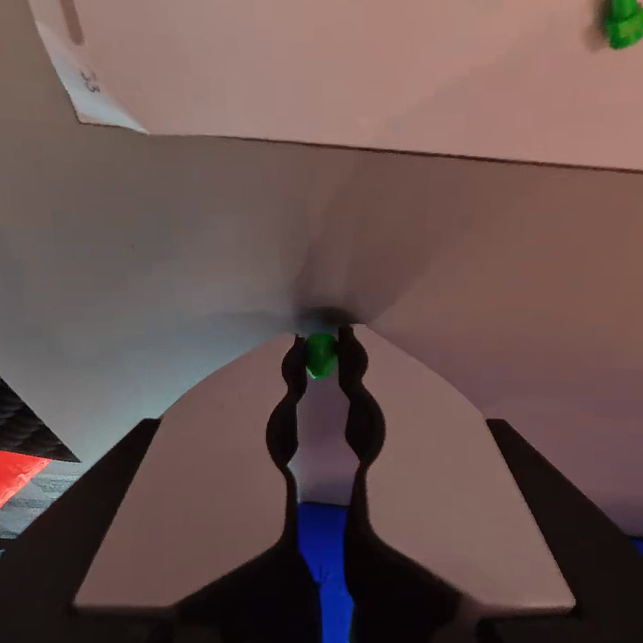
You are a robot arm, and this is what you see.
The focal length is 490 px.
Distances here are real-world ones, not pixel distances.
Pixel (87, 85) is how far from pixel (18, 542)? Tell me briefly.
roughly 8.3 cm
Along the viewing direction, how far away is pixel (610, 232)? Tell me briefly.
Approximately 11.1 cm.
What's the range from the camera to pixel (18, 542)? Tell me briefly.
Somewhere near 6.8 cm.
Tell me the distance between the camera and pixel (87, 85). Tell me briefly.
That's 10.2 cm.
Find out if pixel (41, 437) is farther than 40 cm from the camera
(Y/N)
N
